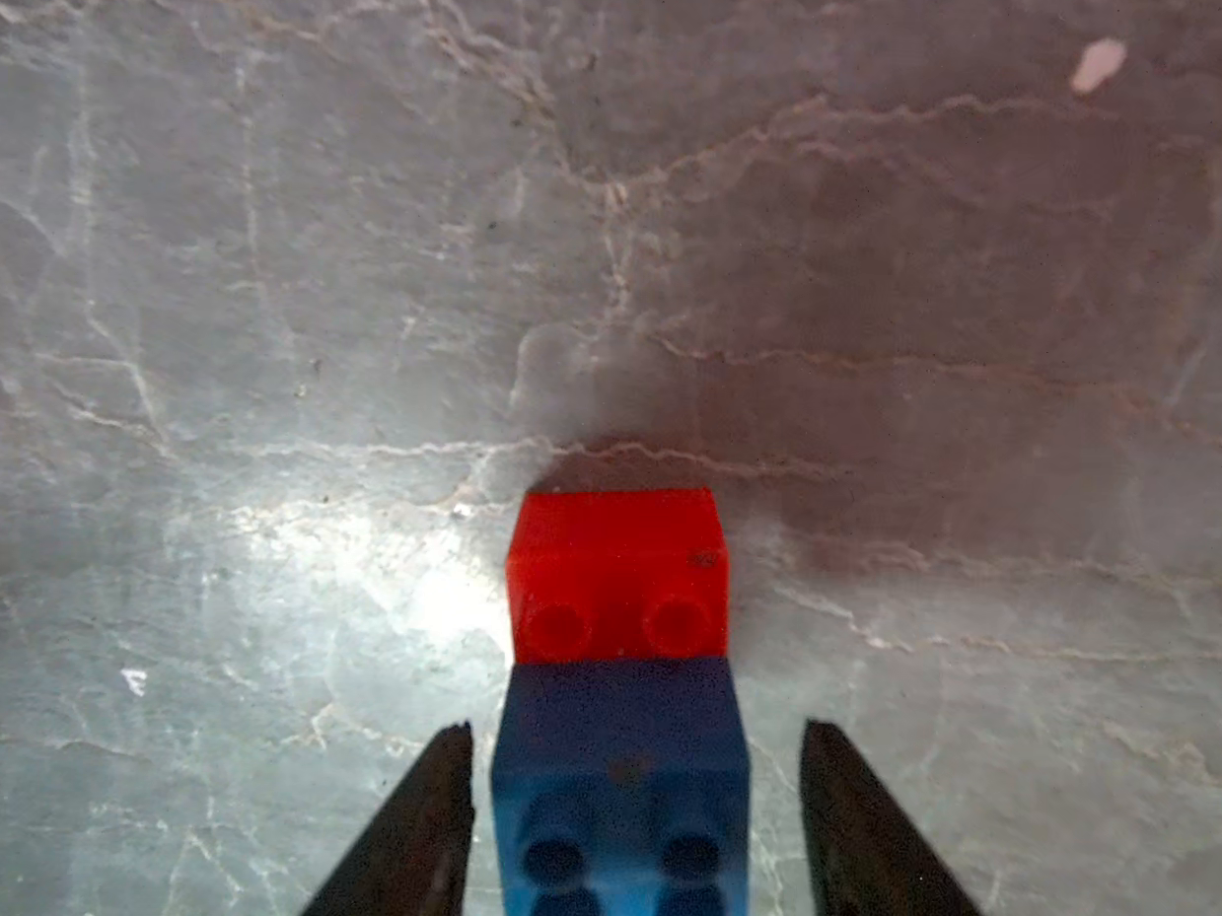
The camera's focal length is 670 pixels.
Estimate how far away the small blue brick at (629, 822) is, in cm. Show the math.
Real span ≈ 3.0 cm
Endpoints: (496, 827), (748, 818)
Span in the image = √((748 - 496)² + (827 - 818)²) = 252 px
Depth = focal length · real span / span in the image = 670 · 3.0 / 252 = 8.0 cm
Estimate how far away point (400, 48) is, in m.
0.092
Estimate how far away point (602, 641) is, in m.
0.094
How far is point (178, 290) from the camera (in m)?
0.101
